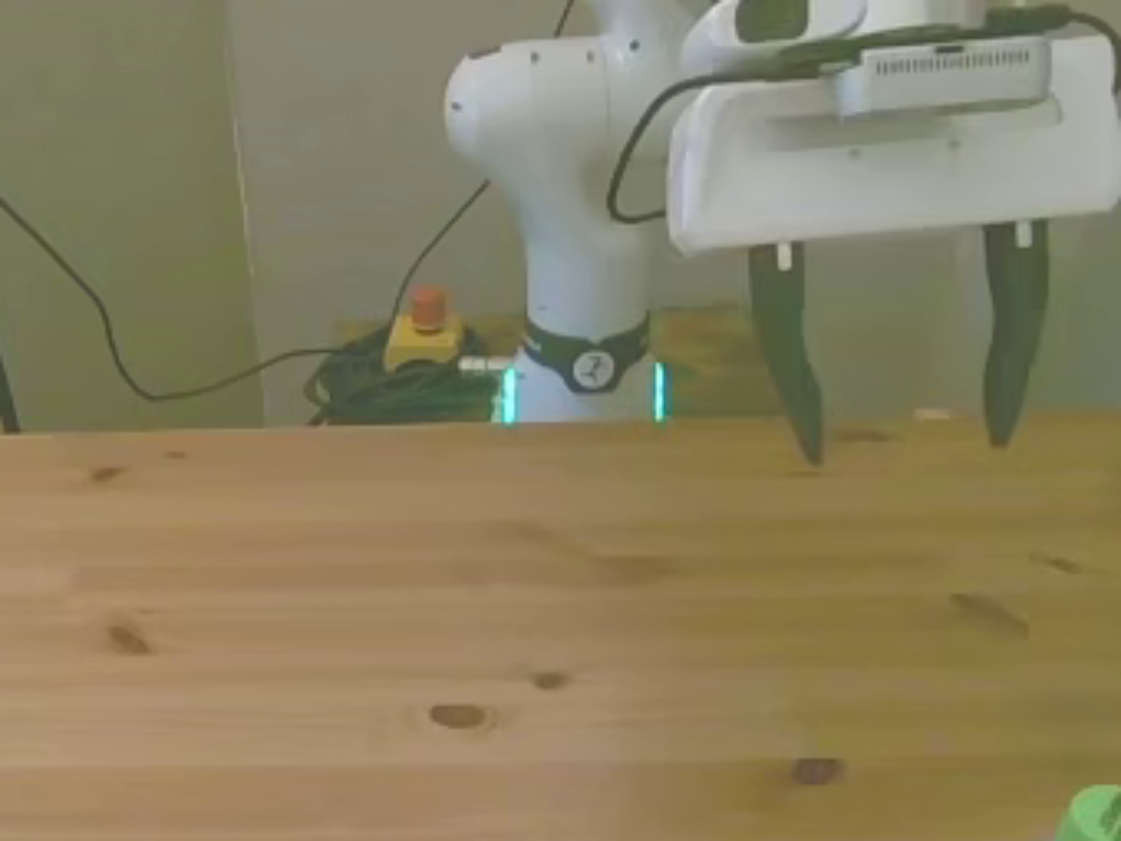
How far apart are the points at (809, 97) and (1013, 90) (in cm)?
9.2
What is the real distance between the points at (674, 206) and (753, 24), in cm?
8.1
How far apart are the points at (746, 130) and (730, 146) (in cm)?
1.1
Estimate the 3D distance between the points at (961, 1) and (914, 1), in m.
0.02
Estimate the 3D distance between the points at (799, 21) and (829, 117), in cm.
4.5
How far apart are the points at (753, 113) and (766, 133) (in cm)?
1.1
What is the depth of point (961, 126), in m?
0.57
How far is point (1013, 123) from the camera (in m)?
0.57
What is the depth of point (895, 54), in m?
0.55
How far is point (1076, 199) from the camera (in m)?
0.57
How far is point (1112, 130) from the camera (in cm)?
56.7
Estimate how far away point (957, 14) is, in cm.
54.2
